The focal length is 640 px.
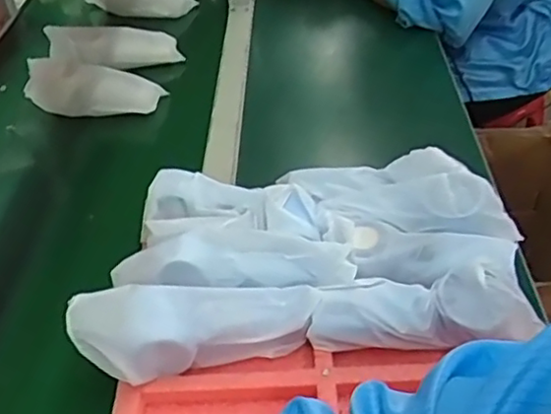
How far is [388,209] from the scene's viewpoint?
0.604 m

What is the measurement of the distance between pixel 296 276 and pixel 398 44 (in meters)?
0.656

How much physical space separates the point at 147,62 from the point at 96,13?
0.270m

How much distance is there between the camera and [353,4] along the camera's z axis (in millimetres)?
1128

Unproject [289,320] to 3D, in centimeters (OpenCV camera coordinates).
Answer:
(1.2, 9.3, 52.7)

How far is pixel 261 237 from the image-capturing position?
0.564 m

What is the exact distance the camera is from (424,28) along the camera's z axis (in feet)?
3.530

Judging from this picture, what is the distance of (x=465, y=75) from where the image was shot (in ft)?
4.297

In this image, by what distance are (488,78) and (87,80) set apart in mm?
830

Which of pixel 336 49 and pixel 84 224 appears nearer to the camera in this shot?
pixel 84 224

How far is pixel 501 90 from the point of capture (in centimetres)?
134.5

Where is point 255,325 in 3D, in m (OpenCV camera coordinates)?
(-0.016, 0.096, 0.522)

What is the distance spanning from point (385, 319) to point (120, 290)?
21.8 centimetres

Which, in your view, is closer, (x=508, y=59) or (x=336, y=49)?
(x=336, y=49)

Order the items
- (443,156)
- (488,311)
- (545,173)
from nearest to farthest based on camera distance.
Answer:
(488,311) → (443,156) → (545,173)

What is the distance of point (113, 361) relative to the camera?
49.0 centimetres

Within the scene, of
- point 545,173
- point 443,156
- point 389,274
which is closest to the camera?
point 389,274

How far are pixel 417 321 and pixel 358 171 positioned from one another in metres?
0.190

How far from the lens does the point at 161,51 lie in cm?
100.3

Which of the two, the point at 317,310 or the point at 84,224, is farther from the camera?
the point at 84,224

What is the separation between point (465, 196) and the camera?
1.935 ft

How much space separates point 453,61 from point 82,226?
863 mm

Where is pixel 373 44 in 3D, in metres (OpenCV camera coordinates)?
(0.163, -0.270, 1.080)
